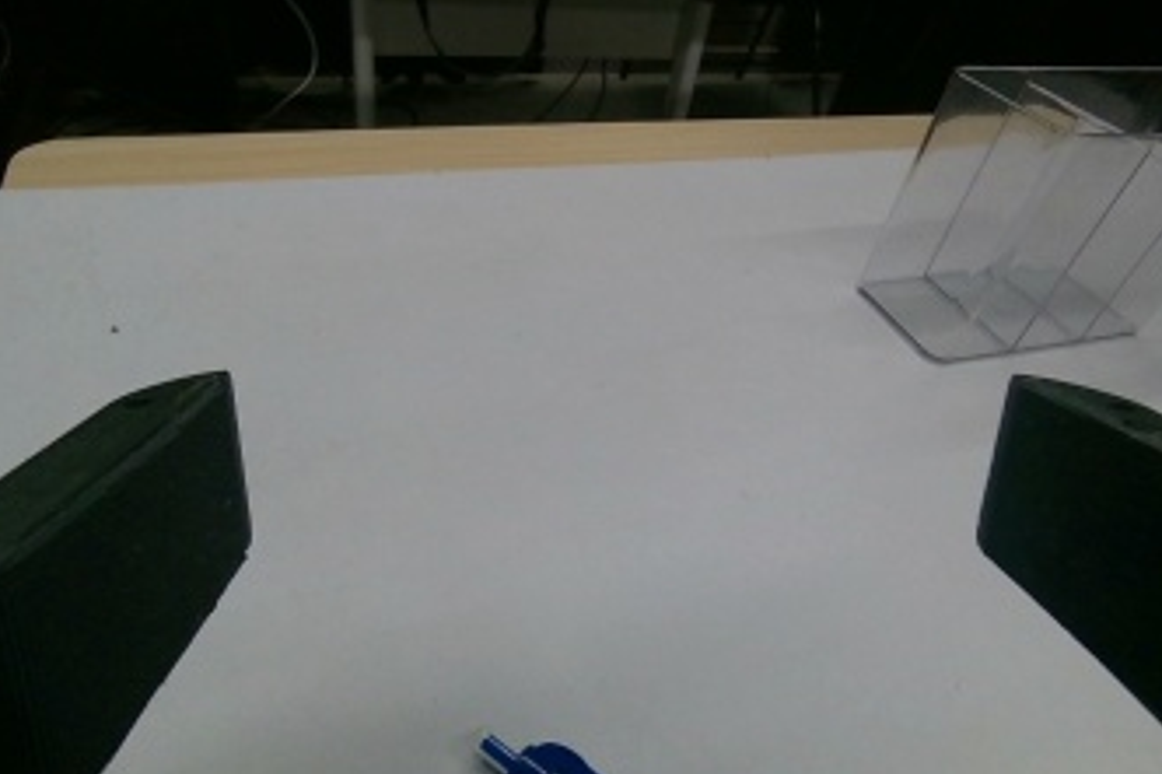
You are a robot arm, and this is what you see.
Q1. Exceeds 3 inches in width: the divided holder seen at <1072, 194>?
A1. Yes.

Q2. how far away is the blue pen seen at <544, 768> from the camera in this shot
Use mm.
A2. Looks like 173 millimetres.

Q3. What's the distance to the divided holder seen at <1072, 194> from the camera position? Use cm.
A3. Depth: 28.0 centimetres.

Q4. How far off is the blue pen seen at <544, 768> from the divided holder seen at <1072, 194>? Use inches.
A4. approx 10.7 inches

